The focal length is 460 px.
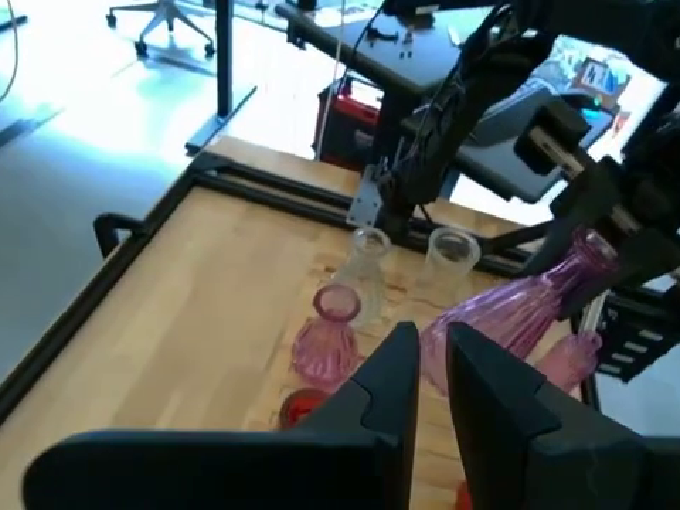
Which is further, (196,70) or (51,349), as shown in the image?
(196,70)

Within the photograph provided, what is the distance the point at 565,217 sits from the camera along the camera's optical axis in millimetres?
296

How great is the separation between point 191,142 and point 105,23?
133.6cm

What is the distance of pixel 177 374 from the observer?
60.1cm

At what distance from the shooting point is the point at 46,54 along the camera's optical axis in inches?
102.24

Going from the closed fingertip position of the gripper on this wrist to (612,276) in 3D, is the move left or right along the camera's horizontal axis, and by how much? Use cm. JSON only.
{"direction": "right", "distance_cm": 14.4}

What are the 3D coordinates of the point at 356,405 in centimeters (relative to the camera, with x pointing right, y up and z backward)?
(0.2, -2.2, -6.5)

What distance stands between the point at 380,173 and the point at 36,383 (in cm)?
63.7

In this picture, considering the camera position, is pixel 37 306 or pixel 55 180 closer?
pixel 37 306

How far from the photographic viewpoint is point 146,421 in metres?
0.555

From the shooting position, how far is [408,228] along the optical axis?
82.4 centimetres

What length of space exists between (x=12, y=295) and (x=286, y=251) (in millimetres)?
1285

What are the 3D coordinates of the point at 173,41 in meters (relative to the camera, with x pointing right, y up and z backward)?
(-1.014, 1.311, -2.930)

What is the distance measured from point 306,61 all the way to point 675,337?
9.079 feet

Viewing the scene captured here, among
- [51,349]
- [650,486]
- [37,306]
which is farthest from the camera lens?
[37,306]

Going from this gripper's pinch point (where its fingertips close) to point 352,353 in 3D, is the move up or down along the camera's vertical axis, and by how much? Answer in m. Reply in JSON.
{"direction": "down", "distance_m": 0.067}

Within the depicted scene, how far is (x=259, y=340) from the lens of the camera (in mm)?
653

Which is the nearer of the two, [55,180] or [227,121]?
[55,180]

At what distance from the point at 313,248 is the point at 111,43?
2677mm

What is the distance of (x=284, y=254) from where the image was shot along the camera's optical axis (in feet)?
2.534

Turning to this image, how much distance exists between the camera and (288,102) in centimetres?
265.6

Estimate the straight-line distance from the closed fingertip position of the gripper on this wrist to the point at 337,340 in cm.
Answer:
28.8

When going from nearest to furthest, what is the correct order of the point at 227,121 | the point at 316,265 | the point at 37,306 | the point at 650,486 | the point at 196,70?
the point at 650,486, the point at 316,265, the point at 37,306, the point at 227,121, the point at 196,70

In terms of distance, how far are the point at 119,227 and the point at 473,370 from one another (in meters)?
0.744

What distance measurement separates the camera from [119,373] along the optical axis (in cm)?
59.1

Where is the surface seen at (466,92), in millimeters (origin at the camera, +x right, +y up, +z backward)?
(155, 197, -545)

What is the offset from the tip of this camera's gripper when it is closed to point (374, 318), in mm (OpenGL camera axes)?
(17, -48, -388)
